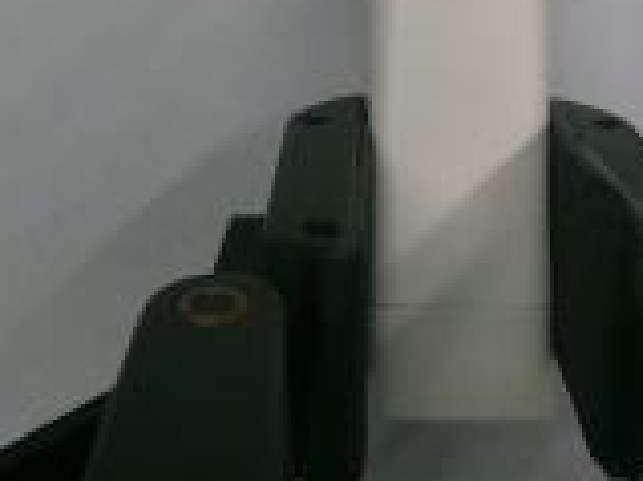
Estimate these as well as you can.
camera to pixel x=357, y=200 distance pls
No need to be exact.

79 mm

Depth order question: does pixel x=458, y=167 come after pixel x=95, y=329 going away from the camera? Return a boolean.

False

Say whether pixel x=640, y=70 is located less than 60 mm from the camera that shot this. Return a boolean.

False

please estimate depth for pixel x=422, y=18
No need to be exact.

82 mm

Tell me if pixel x=58, y=18 is nearer to the camera than 200 mm. Return a boolean.

True

What distance separates pixel x=151, y=204 from the camera? No need to be exact.

115 mm

how far away is pixel x=422, y=18 from pixel x=58, y=18
No need to be exact.

57 mm

